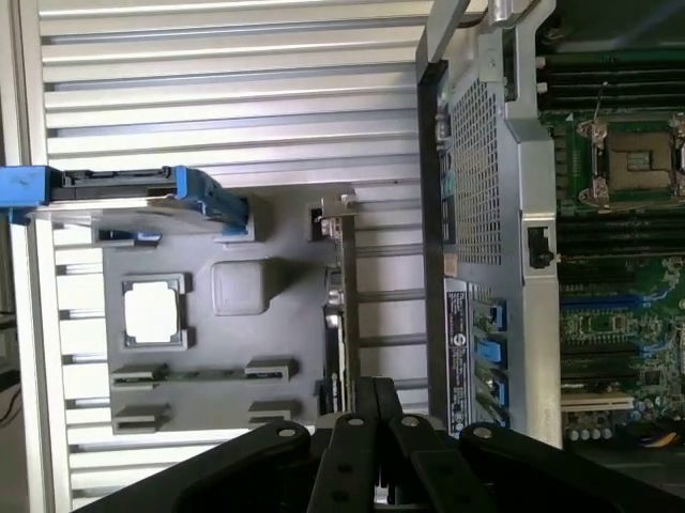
From where the picture was taken, the gpu at (339, 310) is about 0.292 metres away.
Along the camera's viewing axis, the surface at (411, 110) is 0.365 metres out.
Subtracting the depth of the surface at (454, 111) from that of the surface at (362, 335) gives 0.069 metres.
The camera's distance to the surface at (91, 252) comes out to 0.365 metres.
The straight-line distance between the surface at (454, 111) and the gpu at (339, 310) is 0.164 metres.
From where the picture was taken, the surface at (268, 304) is about 0.228 metres away.
The depth of the surface at (307, 372) is 0.364 metres.
Straight-line distance, the surface at (411, 110) to the surface at (268, 304): 0.229 metres.
